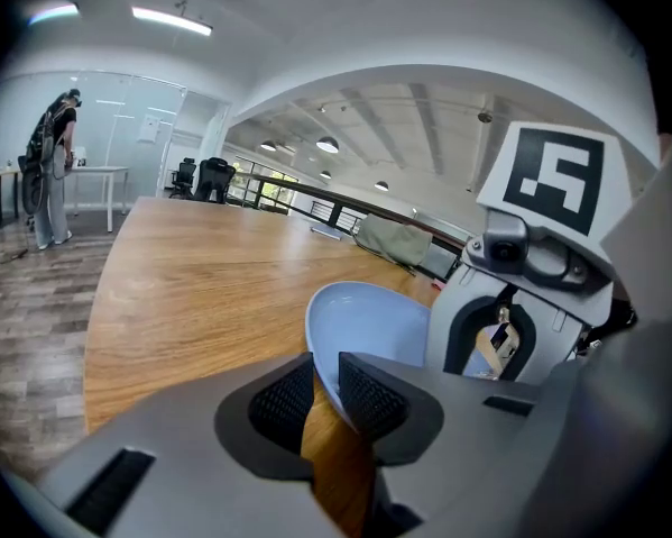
<question>The spot at (433, 173) — depth, in meters? Roughly is fine. Just the number.</question>
<answer>4.61</answer>
<question>Estimate the distance between the camera and the spot at (390, 190). Report lengths in meters. Roughly is fine. Just the number.</question>
<answer>5.28</answer>
<question>how far the spot at (353, 390) from the spot at (407, 358)
Report lengths in meters. Roughly is fine. Just the number.</question>
<answer>0.12</answer>
<question>Depth check: is the spot at (407, 358) in front of the spot at (468, 319) from the camera's point of view?</question>
<answer>no</answer>
